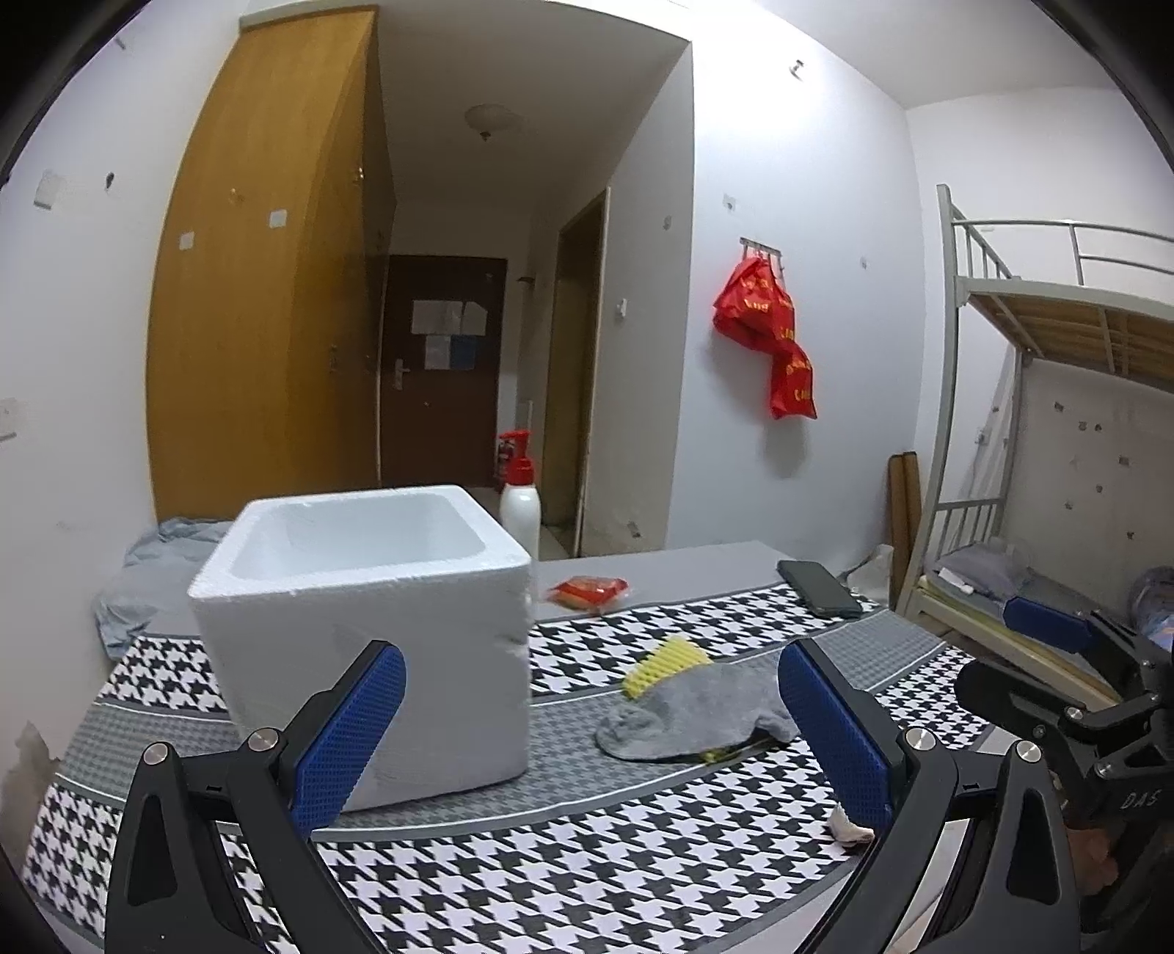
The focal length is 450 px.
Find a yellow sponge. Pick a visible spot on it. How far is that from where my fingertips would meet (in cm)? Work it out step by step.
Where the fingertips would meet: pixel (589, 628), depth ≈ 13.1 cm
Yellow sponge: pixel (679, 654), depth ≈ 36.1 cm
Ahead = object depth − fingertip depth = 36.1 − 13.1 = 23.0 cm
Right of the fingertips ≈ 7.5 cm
Down from the fingertips ≈ 8.5 cm
Total distance = √(ahead² + right² + down²) = √(23.0² + 7.5² + 8.5²) = 25.6 cm
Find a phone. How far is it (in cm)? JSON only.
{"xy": [821, 591], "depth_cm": 54.1}
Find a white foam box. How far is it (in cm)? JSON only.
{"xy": [307, 577], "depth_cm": 17.7}
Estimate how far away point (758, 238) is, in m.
1.363
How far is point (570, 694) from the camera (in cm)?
35.5
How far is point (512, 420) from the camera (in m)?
3.861
